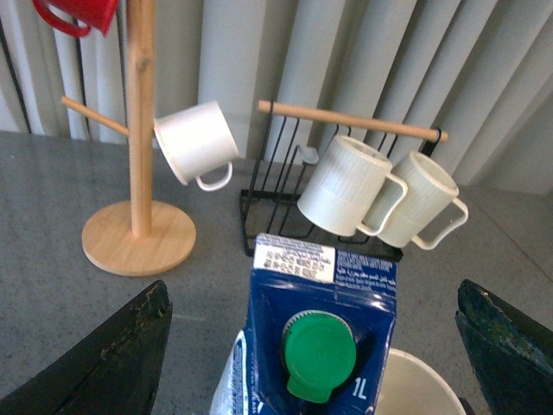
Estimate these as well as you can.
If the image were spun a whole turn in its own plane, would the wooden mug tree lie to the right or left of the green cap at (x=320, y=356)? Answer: Left
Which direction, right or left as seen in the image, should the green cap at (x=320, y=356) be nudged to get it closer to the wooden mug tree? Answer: Left
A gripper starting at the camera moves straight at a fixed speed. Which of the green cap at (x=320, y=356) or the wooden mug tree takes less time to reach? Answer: The green cap
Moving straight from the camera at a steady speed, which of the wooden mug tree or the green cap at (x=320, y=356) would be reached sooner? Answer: The green cap
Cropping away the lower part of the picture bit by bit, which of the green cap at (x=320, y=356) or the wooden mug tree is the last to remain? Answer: The wooden mug tree
